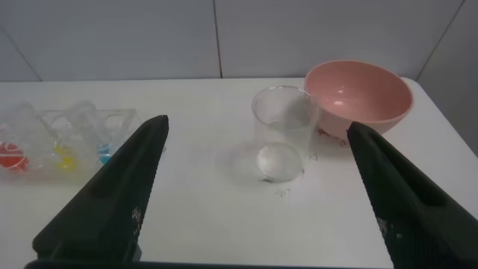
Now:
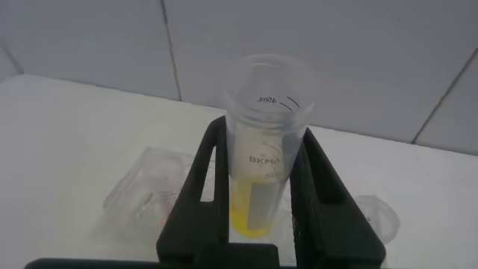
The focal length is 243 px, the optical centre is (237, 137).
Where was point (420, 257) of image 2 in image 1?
[196, 144]
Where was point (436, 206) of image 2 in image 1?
[221, 112]
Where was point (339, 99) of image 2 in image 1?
[154, 50]
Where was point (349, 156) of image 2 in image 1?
[171, 92]
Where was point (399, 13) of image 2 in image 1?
out of view
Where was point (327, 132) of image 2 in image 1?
[159, 79]
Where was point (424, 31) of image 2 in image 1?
out of view
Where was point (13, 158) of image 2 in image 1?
out of view
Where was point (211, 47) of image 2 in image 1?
[36, 25]
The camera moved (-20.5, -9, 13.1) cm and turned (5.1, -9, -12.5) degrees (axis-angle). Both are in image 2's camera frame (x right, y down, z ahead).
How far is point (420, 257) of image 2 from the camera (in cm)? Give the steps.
In image 1: (196, 144)
Lens distortion: small
With the camera's turn undone = (196, 144) rotated by (-5.1, 9, 12.5) degrees = (231, 161)
Shift in x = 231 - 420 = -189 px
Pixels from centre = 231 - 237 = -6 px
Depth = (focal length · move right - pixels from centre · move ahead) / shift = (243 · (-20.5) - (-6) · 13.1) / (-189) = (-4981.5 - (-78.6)) / (-189) = -4902.9 / (-189) = 25.9 cm
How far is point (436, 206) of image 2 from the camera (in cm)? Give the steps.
In image 1: (221, 112)
Lens distortion: small
With the camera's turn undone = (221, 112) rotated by (-5.1, 9, 12.5) degrees = (262, 135)
Shift in x = 262 - 436 = -174 px
Pixels from centre = 262 - 237 = 25 px
Depth = (focal length · move right - pixels from centre · move ahead) / shift = (243 · (-20.5) - 25 · 13.1) / (-174) = (-4981.5 - 327.5) / (-174) = -5309 / (-174) = 30.5 cm
